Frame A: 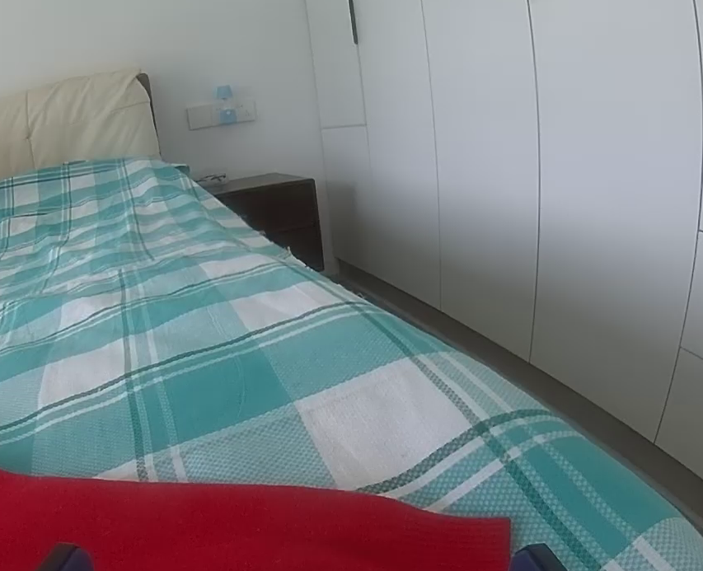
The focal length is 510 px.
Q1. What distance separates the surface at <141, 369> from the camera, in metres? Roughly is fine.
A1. approx. 0.35 m

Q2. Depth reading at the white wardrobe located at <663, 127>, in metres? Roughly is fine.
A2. approx. 0.74 m

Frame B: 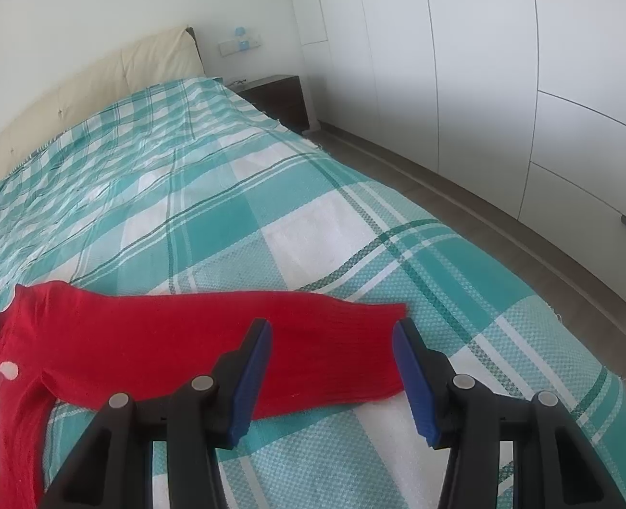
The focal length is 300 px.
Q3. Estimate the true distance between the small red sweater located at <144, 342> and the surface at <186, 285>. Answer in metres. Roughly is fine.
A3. approx. 0.06 m

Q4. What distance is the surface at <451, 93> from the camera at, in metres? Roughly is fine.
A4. approx. 0.80 m

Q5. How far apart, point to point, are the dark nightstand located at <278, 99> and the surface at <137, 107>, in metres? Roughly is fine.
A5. approx. 0.74 m

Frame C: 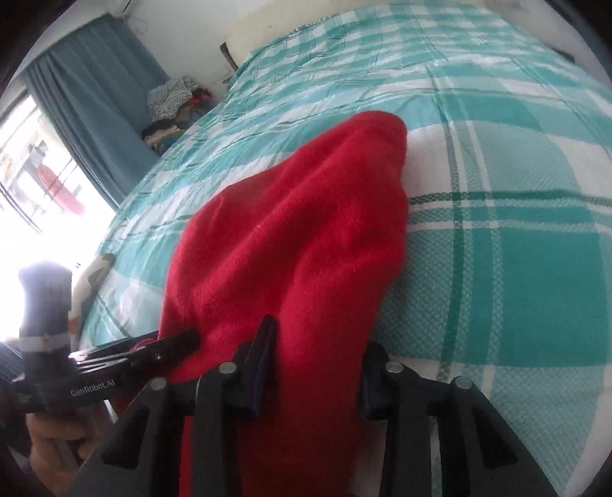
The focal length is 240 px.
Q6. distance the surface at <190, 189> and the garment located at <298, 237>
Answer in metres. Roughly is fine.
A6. approx. 0.27 m

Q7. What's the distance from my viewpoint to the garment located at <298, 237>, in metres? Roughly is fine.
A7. approx. 0.12 m

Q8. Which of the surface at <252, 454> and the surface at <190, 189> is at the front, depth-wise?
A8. the surface at <252, 454>

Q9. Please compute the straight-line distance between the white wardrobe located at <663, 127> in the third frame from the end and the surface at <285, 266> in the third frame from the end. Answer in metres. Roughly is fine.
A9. approx. 0.70 m

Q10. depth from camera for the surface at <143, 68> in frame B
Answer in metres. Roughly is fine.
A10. approx. 1.15 m

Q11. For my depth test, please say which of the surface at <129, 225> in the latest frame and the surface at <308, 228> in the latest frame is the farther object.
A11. the surface at <129, 225> in the latest frame

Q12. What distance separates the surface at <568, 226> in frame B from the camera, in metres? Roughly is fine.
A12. approx. 0.60 m

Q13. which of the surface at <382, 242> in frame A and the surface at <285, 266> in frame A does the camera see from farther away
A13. the surface at <382, 242> in frame A

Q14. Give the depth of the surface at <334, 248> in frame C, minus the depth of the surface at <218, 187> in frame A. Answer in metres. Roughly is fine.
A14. -1.55 m

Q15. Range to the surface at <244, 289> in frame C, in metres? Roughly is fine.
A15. approx. 0.12 m

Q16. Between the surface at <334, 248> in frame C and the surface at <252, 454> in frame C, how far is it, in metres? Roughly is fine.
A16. approx. 0.10 m

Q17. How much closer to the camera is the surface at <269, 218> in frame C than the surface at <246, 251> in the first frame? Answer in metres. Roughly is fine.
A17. 0.53 m

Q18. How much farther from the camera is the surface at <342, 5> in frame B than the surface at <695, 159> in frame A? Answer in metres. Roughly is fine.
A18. 0.32 m

